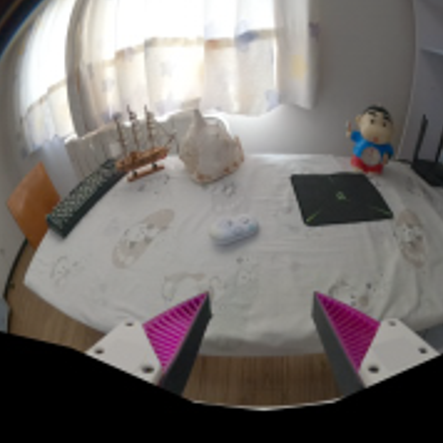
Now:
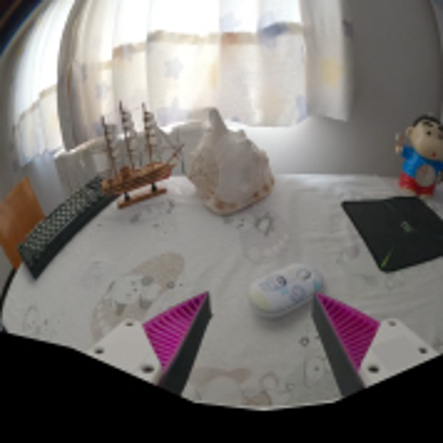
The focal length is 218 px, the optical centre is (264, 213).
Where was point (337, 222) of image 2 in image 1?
[282, 190]
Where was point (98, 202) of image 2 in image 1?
[112, 178]
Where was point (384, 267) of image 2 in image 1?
[308, 222]
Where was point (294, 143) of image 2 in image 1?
[269, 126]
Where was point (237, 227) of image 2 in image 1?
[211, 192]
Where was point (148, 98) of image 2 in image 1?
[147, 92]
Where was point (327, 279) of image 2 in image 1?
[262, 225]
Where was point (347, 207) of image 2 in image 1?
[294, 179]
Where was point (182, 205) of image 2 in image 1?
[175, 178]
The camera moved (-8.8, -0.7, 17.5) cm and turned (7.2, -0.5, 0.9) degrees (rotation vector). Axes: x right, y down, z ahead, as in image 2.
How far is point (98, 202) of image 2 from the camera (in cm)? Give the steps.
Match in image 1: (112, 178)
Lens distortion: too large to triangulate
Depth ≈ 40.8 cm
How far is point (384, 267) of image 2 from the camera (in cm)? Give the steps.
Match in image 1: (308, 222)
Lens distortion: too large to triangulate
Depth ≈ 30.1 cm
